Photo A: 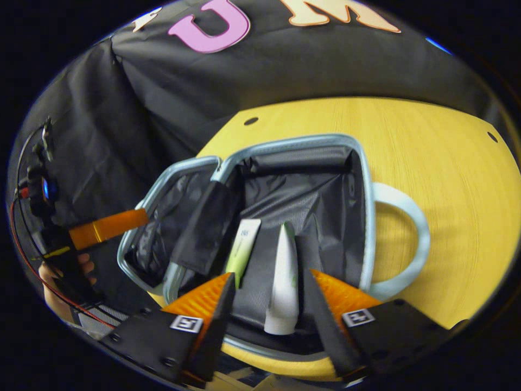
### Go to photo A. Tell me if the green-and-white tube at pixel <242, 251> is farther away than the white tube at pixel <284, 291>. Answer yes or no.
yes

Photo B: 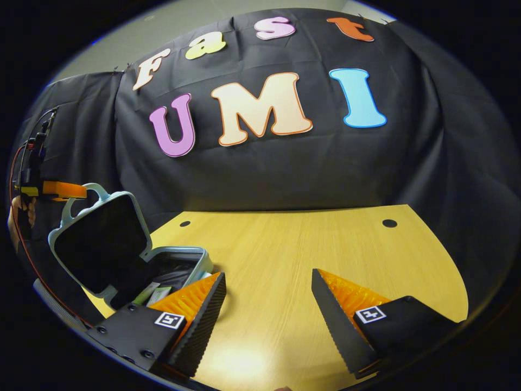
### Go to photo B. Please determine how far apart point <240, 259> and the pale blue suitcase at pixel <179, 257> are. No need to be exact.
18 cm

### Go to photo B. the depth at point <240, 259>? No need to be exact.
47 cm

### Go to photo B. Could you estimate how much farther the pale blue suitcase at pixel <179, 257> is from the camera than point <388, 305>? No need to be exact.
37 cm

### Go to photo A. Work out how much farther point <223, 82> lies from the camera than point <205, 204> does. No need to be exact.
24 cm

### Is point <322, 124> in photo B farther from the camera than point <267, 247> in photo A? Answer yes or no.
yes

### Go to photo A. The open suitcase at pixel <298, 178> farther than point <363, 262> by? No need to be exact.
17 cm

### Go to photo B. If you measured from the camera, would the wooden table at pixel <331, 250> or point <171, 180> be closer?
the wooden table at pixel <331, 250>

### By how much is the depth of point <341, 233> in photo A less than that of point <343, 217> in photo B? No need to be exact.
39 cm

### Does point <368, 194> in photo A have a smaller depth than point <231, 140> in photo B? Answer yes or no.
yes

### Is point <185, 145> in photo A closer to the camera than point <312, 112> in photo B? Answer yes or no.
no

